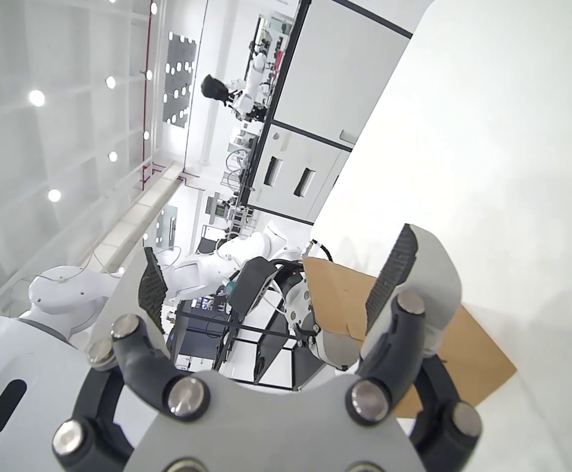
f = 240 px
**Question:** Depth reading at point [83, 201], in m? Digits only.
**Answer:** 4.99

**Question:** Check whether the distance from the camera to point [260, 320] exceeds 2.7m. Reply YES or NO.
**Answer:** YES

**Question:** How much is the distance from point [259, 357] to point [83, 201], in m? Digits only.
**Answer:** 5.46

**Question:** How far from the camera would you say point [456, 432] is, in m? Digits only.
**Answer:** 0.06

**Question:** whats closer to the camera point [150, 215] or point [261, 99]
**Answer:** point [261, 99]

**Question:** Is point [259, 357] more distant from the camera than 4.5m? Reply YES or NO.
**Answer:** NO

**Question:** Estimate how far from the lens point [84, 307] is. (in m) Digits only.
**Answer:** 0.47

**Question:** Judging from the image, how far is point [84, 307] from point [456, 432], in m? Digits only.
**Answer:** 0.62

